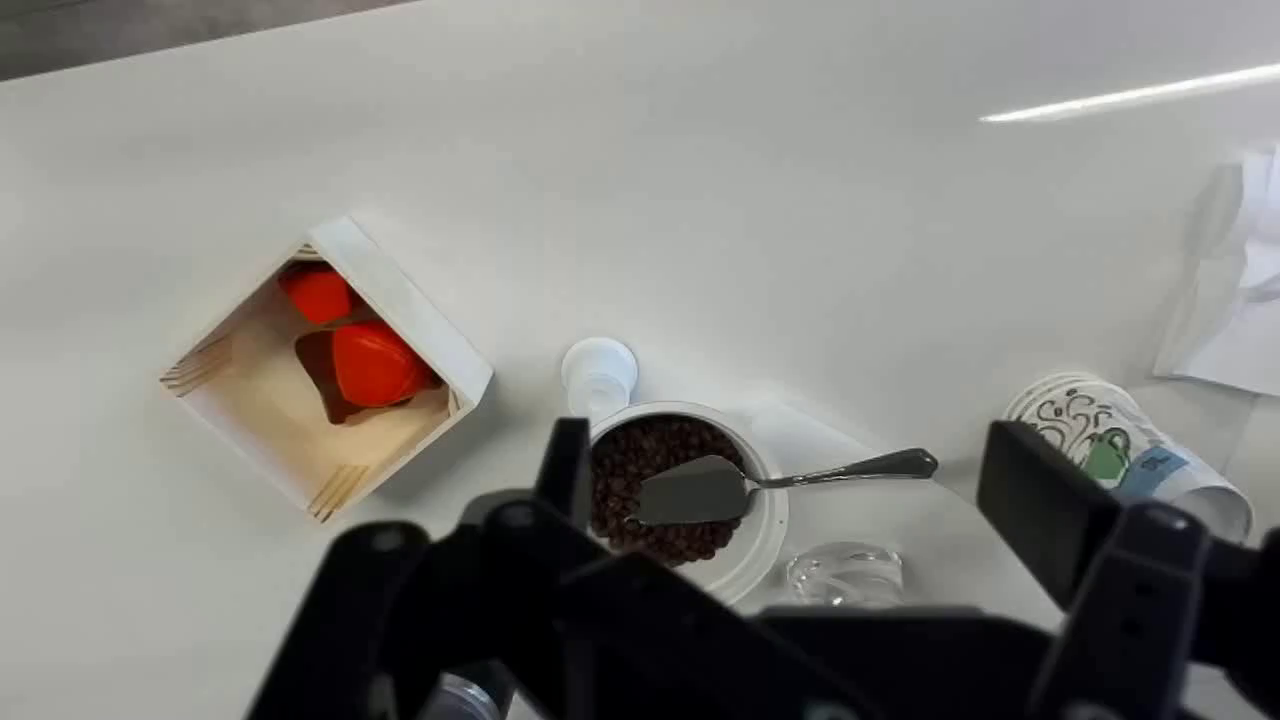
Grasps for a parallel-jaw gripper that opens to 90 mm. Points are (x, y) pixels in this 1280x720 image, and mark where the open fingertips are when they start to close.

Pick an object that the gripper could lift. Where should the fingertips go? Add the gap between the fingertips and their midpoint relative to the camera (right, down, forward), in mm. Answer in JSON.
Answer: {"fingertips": [[262, 249], [342, 339]], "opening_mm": 69, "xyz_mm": [-206, -41, 444]}

